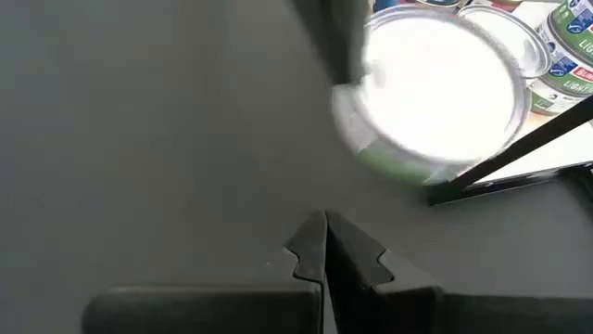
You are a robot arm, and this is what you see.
1. From where the camera is, is point [379, 194] the more distant one compared to point [171, 249]? Answer yes or no.
yes
2. What's the camera depth reading for point [258, 171]?
27.3 centimeters
3. How distant is point [171, 249] from point [379, 194]?
18.8 centimeters
4. Is point [48, 226] at a shallower depth than point [516, 281]? Answer yes or no.
yes
